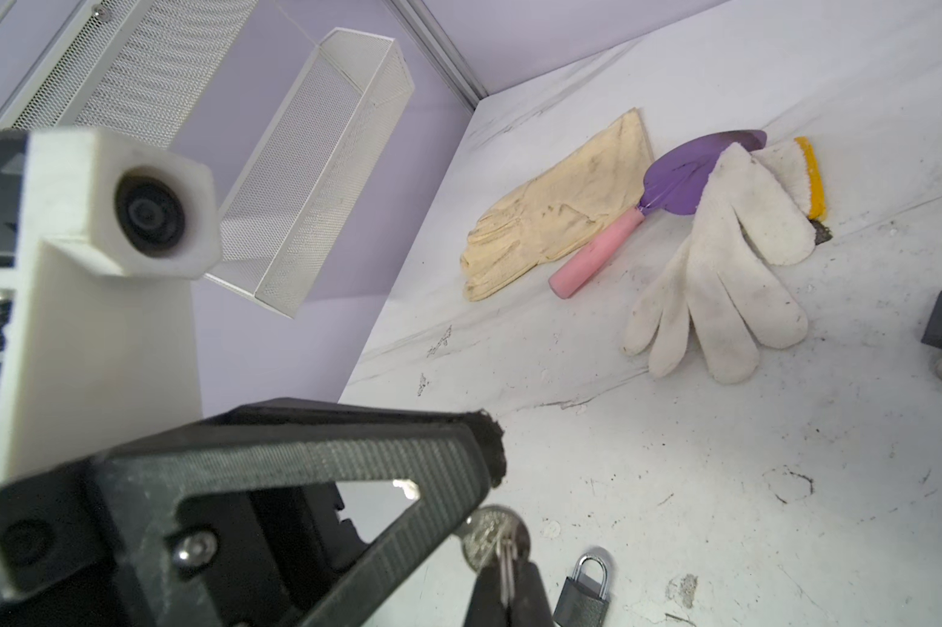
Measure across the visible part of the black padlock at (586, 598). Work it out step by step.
Actual size ~ 3.2 cm
Edges: (561, 590), (607, 606)
Size in pixels = sqrt((607 - 561)**2 + (606 - 590)**2) = 49 px
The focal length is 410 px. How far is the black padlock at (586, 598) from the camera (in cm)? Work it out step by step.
Depth = focal length * actual size / size in pixels = 410 * 3.2 / 49 = 26.8 cm
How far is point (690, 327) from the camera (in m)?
0.314
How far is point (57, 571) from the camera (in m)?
0.077
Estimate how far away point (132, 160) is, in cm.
10.3
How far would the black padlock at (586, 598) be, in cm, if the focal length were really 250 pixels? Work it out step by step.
Depth = focal length * actual size / size in pixels = 250 * 3.2 / 49 = 16.3 cm
